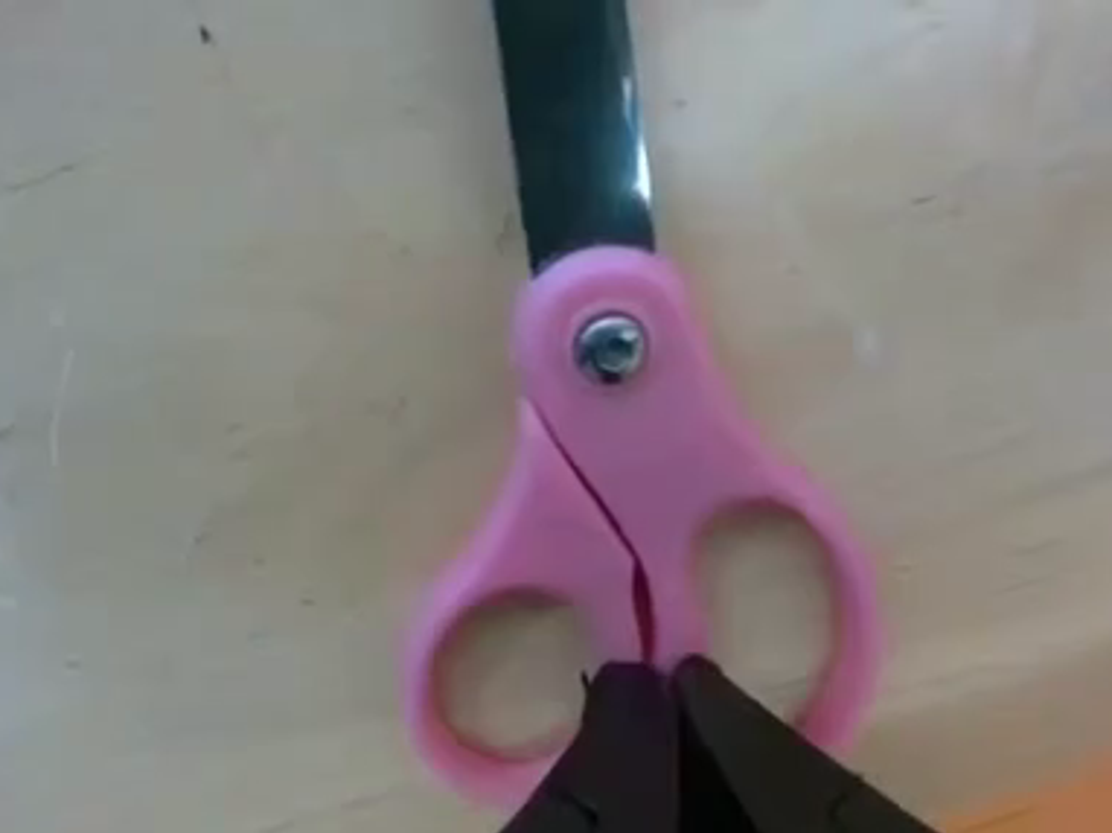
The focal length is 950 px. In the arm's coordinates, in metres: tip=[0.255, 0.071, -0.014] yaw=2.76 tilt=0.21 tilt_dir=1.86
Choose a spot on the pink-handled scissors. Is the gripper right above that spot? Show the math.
Pink-handled scissors: at (641, 455)
Spot straight below the gripper: (667, 694)
Offset right in the picture ≈ -0.004 m
Offset up in the picture ≈ 0.033 m
Picture right, in the arm's axes = (cos(yaw), sin(yaw)) = (cos(2.76), sin(2.76)) = (-0.928, 0.372)
Picture up, in the arm's axes = (-sin(yaw), cos(yaw)) = (-0.372, -0.928)
Move = offset right × picture right + offset up × picture up = -0.004 × (-0.928, 0.372) + 0.033 × (-0.372, -0.928) = (-0.009, -0.032) m
New position = tip + move = (0.255, 0.071) + (-0.009, -0.032) = (0.246, 0.039) m
Distance to move = √((-0.009)² + (-0.032)²) = 0.033 m
Lined up (within 0.02 m)? 0.033 ≥ 0.02, so no
